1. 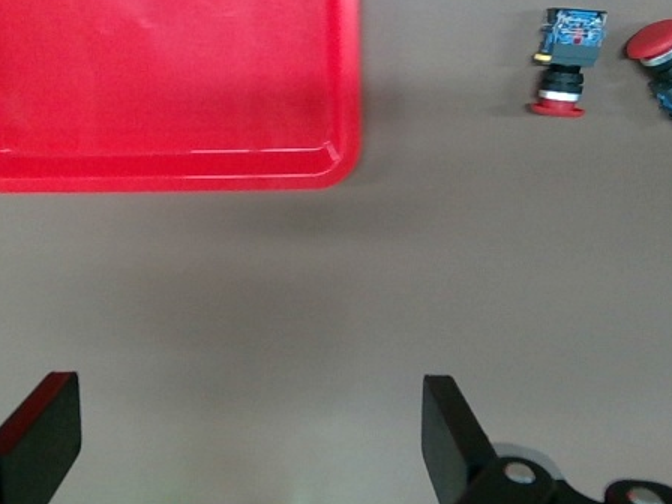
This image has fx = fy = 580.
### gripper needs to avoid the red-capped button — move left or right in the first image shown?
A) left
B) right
A)

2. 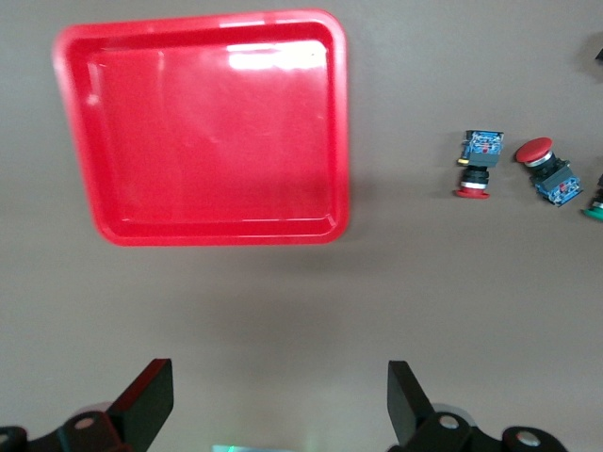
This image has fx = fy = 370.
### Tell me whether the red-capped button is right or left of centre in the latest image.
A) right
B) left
A)

